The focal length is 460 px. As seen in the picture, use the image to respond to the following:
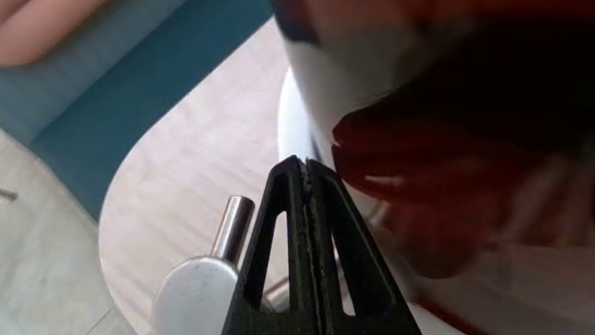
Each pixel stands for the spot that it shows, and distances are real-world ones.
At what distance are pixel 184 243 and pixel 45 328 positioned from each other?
1170 mm

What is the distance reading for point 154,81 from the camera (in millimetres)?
1026

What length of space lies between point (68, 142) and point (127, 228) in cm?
65.6

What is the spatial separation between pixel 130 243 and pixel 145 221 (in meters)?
0.026

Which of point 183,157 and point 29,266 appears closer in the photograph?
point 183,157

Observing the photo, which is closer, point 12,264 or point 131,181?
point 131,181

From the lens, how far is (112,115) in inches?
39.50

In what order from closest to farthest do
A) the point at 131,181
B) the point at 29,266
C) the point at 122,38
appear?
the point at 131,181 → the point at 122,38 → the point at 29,266

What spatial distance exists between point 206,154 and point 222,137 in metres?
0.025

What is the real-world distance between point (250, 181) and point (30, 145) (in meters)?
0.840

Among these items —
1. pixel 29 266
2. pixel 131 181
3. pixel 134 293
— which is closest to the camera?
pixel 134 293

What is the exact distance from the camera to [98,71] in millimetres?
1080

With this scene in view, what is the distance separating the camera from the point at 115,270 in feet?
1.411

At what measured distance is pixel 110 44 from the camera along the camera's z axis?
1074 mm

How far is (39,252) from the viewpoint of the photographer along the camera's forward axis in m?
1.465

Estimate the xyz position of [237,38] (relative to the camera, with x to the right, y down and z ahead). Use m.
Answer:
(-0.137, -0.284, 1.029)

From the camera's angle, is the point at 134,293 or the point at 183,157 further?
the point at 183,157

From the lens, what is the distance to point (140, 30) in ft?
3.668

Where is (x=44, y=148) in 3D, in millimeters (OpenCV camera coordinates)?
(-583, -43, 1014)

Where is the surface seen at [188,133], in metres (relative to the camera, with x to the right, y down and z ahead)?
(-0.121, -0.037, 0.499)

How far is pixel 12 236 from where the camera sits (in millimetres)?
1537

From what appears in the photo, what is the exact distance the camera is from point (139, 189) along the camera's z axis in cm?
47.5

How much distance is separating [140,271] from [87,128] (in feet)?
2.261
